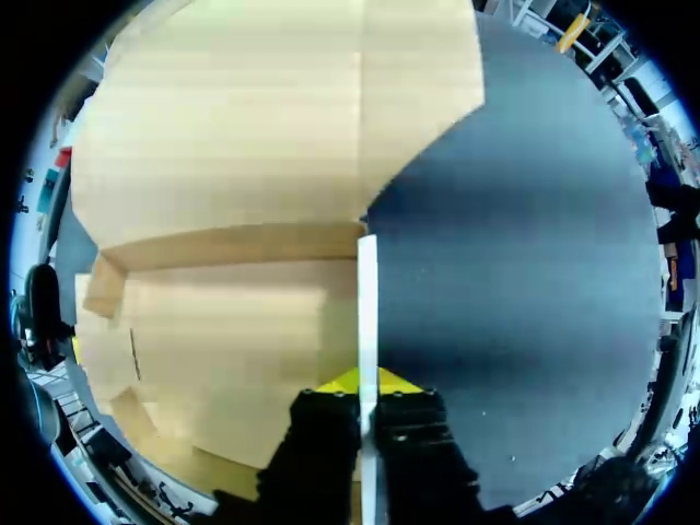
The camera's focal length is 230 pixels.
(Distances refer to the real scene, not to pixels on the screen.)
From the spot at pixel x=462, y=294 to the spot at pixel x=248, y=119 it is 176 mm.
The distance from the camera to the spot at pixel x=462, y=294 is 98 mm.
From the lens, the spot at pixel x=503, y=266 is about 94 mm away.
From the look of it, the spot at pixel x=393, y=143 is 115 mm from the camera.
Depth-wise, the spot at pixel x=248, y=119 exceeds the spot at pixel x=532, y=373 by 28 mm.
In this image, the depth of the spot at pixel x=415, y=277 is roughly 100 mm.
